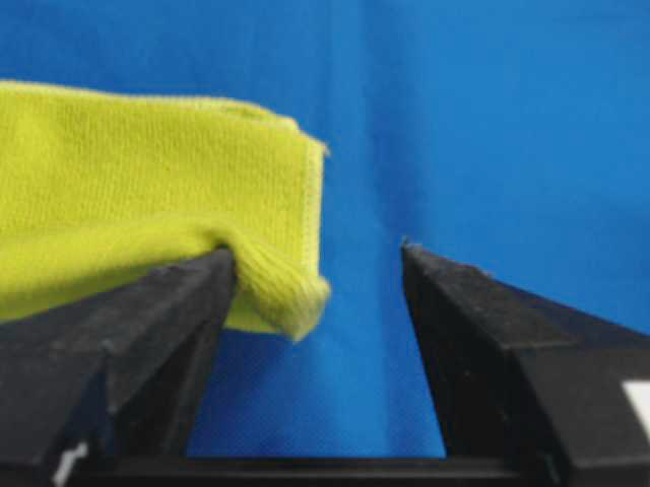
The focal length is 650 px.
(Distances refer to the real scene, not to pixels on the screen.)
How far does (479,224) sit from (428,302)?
0.075m

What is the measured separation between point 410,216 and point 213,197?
0.203 feet

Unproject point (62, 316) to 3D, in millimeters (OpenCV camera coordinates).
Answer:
(-36, 11, 92)

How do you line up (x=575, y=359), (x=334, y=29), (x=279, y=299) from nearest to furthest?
(x=575, y=359) → (x=279, y=299) → (x=334, y=29)

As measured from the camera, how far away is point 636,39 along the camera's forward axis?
0.235m

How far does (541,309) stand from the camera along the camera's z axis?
99 millimetres

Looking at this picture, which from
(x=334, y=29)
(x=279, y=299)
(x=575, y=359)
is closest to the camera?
(x=575, y=359)

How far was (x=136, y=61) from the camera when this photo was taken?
20.5 cm

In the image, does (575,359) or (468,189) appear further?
(468,189)

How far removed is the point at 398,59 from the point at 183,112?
0.286 ft

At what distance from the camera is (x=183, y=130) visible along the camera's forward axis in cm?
16.5

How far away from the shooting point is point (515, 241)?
0.194 metres

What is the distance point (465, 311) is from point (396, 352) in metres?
0.079

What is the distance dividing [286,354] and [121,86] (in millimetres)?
98

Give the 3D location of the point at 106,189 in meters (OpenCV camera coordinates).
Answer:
(-0.053, -0.013, 0.164)

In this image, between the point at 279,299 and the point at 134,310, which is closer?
the point at 134,310

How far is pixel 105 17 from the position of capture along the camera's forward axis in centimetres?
21.2

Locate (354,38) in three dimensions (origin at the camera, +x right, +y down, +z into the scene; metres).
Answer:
(0.014, -0.069, 0.221)

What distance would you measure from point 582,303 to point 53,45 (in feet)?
0.593

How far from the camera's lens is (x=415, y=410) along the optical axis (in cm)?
17.3

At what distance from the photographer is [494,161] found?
0.205 meters

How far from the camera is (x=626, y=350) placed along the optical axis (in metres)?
0.079

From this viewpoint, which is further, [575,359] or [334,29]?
[334,29]
